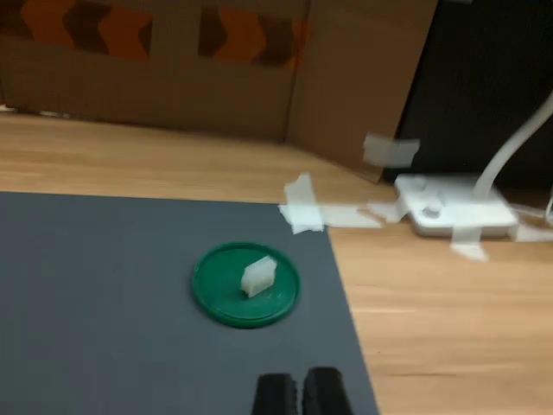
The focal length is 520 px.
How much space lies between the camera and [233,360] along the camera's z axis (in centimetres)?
36.2

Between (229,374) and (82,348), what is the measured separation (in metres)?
0.10

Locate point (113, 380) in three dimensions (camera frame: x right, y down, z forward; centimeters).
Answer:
(-10.5, 10.9, 33.7)

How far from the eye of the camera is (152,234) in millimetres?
451

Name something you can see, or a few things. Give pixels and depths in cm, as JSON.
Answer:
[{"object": "green lid", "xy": [220, 284], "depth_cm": 41.2}, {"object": "white power strip", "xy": [454, 206], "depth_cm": 52.4}]

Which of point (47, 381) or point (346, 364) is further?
point (346, 364)

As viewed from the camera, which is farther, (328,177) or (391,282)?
(328,177)

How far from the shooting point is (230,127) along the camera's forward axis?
0.60m

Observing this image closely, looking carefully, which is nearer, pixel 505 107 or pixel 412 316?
pixel 412 316

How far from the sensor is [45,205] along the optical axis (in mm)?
463

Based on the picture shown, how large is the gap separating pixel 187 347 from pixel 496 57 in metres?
0.37

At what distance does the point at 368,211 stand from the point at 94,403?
31.0 centimetres

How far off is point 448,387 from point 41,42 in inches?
19.25

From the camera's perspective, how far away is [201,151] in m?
0.57

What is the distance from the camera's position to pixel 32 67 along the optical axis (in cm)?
54.8

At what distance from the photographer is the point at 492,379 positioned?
0.38m

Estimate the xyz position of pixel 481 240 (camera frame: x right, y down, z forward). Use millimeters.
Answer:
(198, 31, 515)

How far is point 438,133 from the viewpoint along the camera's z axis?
0.54 meters
